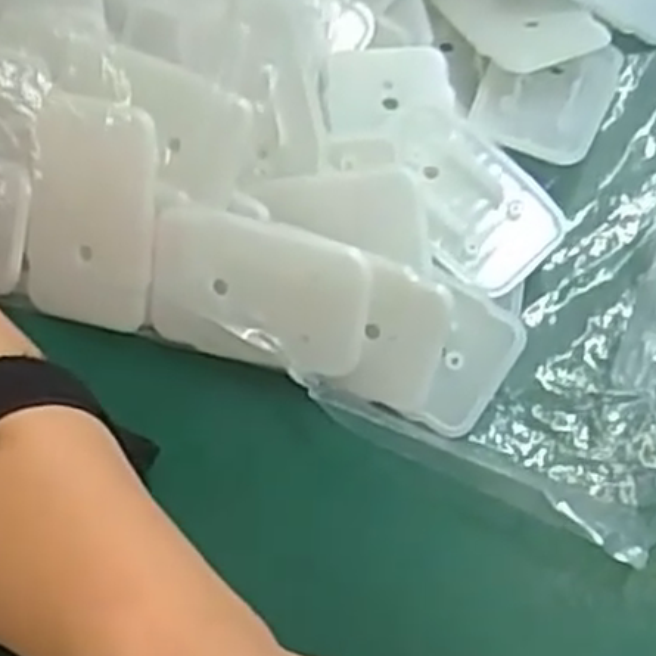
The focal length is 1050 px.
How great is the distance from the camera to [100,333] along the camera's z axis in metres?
0.35

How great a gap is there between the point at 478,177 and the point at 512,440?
0.287ft

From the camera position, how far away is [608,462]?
326 mm

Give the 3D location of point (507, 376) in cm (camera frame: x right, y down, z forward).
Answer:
(5.7, 1.6, 33.4)

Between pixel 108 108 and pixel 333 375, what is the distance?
0.347ft

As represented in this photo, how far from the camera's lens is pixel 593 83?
378 mm

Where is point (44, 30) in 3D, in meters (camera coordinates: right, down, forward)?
(-0.090, -0.093, 0.355)

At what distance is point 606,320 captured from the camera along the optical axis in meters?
0.34

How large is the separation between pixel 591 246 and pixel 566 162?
0.098 ft

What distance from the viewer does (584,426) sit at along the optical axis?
0.33m

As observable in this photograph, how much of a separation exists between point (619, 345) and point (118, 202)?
0.17 m

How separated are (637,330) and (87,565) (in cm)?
19.4

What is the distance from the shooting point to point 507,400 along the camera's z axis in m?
0.33

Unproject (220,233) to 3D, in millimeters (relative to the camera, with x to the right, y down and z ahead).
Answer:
(-32, -28, 328)

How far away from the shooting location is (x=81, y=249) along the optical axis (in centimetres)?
34.3

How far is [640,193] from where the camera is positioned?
368 mm

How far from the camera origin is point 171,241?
33.2 centimetres

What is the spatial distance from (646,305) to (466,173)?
2.88 inches
